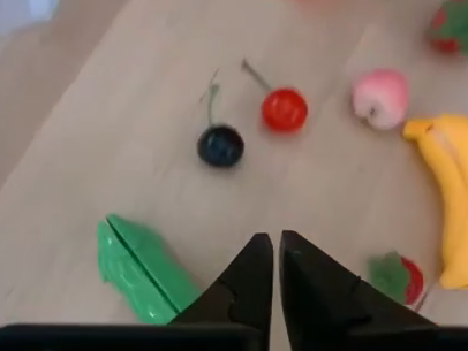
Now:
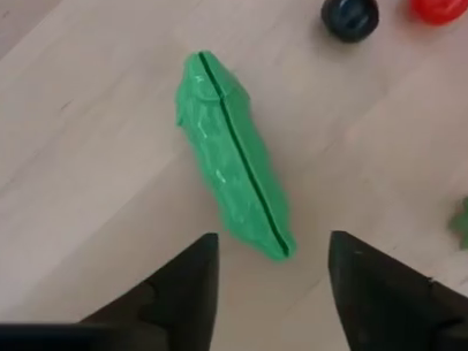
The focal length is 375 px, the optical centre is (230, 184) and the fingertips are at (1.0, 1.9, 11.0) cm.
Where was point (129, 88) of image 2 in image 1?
[60, 259]
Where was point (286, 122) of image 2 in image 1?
[201, 244]
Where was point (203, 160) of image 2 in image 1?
[134, 305]
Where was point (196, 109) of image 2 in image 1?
[115, 265]
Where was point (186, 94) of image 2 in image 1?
[104, 257]
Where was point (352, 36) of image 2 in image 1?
[227, 162]
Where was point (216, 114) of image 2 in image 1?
[131, 265]
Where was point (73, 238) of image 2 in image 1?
out of view
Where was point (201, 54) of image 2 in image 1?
[108, 221]
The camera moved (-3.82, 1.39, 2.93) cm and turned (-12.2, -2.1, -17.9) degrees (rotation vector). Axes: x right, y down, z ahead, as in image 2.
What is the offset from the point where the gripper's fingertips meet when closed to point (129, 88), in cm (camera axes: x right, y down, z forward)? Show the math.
Same point in image 1: (60, 259)
Lens distortion: small
With the camera's turn undone = (60, 259) rotated by (12.2, 2.1, 17.9) degrees = (75, 127)
Parallax in x = 75 - 129 = -54 px
Pixels from centre = 75 - 230 = -155 px
Depth = (focal length * move right - pixels from centre * move ahead) / parallax = (375 * (-3.82) - (-155) * 2.93) / (-54) = (-1432.5 - (-454.15)) / (-54) = -978.35 / (-54) = 18.1 cm
Right of the camera = (x - centre x) * depth / focal length = (129 - 230) * 18.1 / 375 = -4.9 cm
Down from the camera = (y - centre y) * depth / focal length = (88 - 184) * 18.1 / 375 = -4.6 cm
Offset = (right, down, depth) - fingertips = (-4.9, -4.6, 18.1) - (1.0, 1.9, 11.0) = (-5.9, -6.5, 7.1) cm
Would closing now pinch that exact spot? no
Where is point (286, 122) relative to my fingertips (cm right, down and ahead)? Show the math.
Same point in image 1: (201, 244)
Lens distortion: small
With the camera's turn undone = (201, 244) rotated by (12.2, 2.1, 17.9) degrees = (210, 155)
Parallax in x = 210 - 286 = -76 px
Pixels from centre = 210 - 230 = -20 px
Depth = (focal length * move right - pixels from centre * move ahead) / parallax = (375 * (-3.82) - (-20) * 2.93) / (-76) = (-1432.5 - (-58.6)) / (-76) = -1373.9 / (-76) = 18.1 cm
Right of the camera = (x - centre x) * depth / focal length = (286 - 230) * 18.1 / 375 = 2.7 cm
Down from the camera = (y - centre y) * depth / focal length = (122 - 184) * 18.1 / 375 = -3.0 cm
Offset = (right, down, depth) - fingertips = (2.7, -3.0, 18.1) - (1.0, 1.9, 11.0) = (1.7, -4.9, 7.1) cm
Would closing now pinch that exact spot? no
